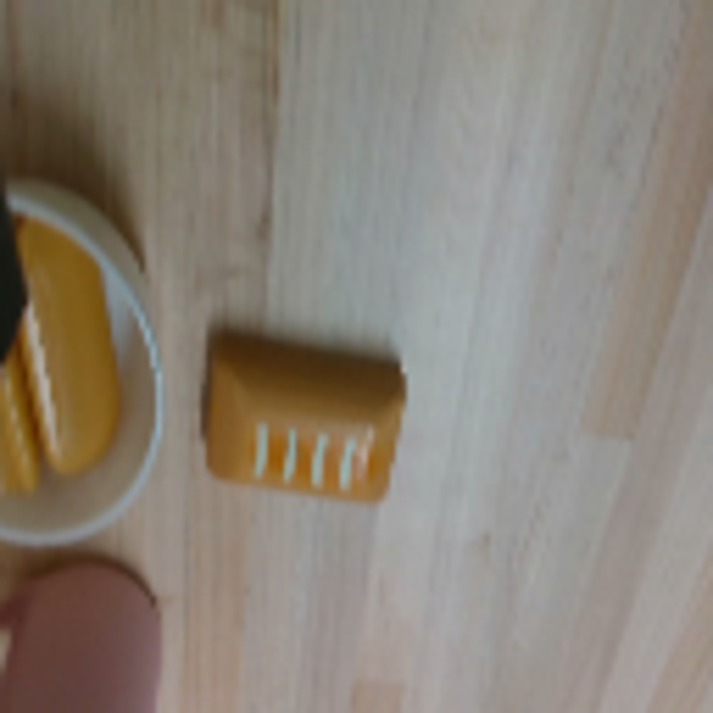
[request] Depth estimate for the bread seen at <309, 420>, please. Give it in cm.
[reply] Looks like 32.4 cm.
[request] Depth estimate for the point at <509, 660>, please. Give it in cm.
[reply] Looks like 42.7 cm.
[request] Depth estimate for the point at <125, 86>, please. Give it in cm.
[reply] Looks like 28.1 cm.
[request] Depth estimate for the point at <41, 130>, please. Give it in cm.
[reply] Looks like 28.5 cm.
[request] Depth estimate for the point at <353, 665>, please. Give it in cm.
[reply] Looks like 42.0 cm.
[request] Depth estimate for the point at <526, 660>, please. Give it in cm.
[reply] Looks like 42.8 cm.
